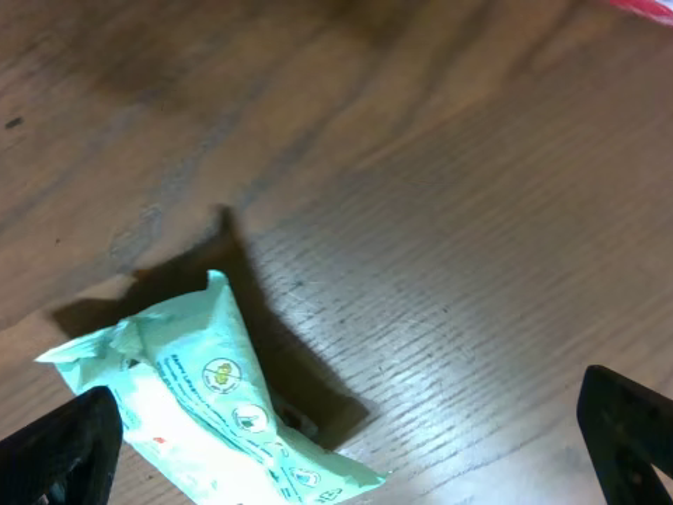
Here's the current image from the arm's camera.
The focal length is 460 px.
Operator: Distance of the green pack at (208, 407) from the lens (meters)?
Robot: About 0.157m.
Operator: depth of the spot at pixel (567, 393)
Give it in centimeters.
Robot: That's 22.1cm.
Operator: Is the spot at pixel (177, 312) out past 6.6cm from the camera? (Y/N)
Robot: Y
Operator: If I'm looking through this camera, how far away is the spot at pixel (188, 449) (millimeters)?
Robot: Roughly 171mm.
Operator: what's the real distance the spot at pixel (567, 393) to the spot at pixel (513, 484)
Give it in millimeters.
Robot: 58mm or so.
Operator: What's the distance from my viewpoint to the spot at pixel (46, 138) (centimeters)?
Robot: The spot at pixel (46, 138) sits about 15.8cm away.
